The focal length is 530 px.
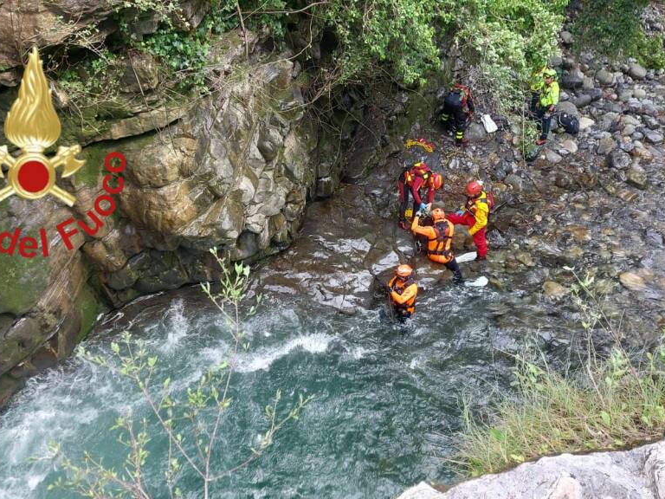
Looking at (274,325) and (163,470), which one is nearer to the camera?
(163,470)

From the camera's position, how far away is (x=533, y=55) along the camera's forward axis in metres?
8.96

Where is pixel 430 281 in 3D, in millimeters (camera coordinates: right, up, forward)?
(1531, -495, 8249)

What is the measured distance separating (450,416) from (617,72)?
34.4 ft

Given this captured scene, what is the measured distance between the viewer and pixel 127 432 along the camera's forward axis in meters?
6.09

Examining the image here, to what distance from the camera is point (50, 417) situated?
615 centimetres

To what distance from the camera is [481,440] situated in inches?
198

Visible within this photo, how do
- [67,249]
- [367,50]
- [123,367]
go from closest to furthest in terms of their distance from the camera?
[123,367], [67,249], [367,50]

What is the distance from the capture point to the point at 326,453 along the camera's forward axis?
5.95 metres

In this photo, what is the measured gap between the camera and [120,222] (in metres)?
6.69

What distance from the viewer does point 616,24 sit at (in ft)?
39.3

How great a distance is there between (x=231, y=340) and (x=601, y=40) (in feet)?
36.4

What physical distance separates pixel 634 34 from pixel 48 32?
12463 mm

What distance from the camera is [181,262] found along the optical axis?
7412mm

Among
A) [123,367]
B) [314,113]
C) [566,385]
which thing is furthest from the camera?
[314,113]

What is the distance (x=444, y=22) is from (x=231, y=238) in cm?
481

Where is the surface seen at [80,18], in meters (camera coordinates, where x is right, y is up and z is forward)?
(-2.44, 2.24, 5.05)

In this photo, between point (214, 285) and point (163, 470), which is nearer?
point (163, 470)

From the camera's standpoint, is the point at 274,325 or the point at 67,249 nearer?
the point at 67,249

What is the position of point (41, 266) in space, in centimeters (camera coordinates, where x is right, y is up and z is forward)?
(-331, -19, 588)

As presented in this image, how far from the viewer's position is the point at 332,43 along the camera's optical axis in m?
8.26

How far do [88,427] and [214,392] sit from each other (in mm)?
3291

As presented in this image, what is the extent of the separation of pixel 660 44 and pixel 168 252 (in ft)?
44.4
